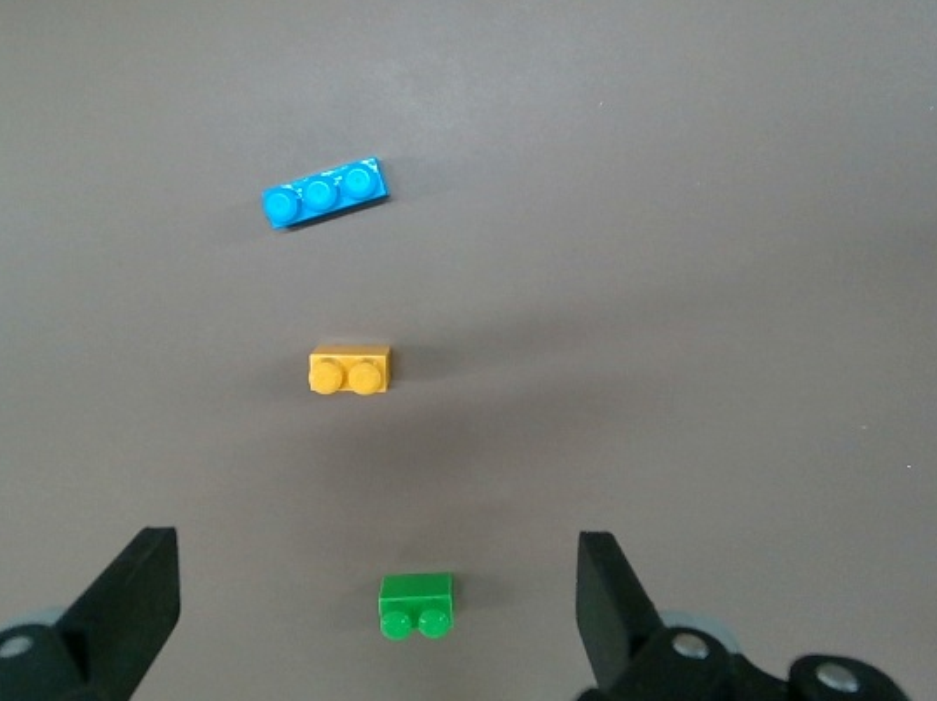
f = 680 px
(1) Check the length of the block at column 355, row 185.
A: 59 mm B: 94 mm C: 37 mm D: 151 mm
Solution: B
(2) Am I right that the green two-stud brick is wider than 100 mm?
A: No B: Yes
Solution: A
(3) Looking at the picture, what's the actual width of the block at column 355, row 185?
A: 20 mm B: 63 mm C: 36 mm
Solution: C
